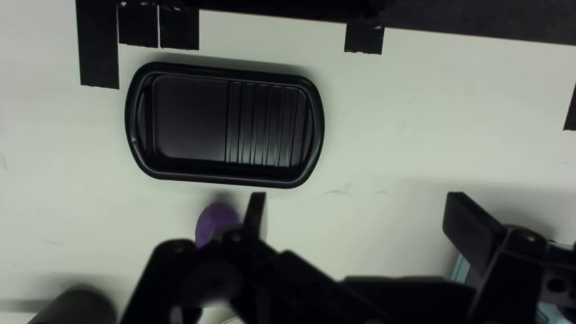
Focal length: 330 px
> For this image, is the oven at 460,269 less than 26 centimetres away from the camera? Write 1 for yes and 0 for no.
0
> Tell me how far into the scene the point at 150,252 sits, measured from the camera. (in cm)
I'd estimate 51.3 centimetres.
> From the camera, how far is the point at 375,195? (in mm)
Roughly 497 millimetres.
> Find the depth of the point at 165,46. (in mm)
About 424 millimetres.
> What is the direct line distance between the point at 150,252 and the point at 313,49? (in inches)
Close to 15.3 inches.
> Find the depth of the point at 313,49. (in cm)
Maybe 43.2 centimetres.
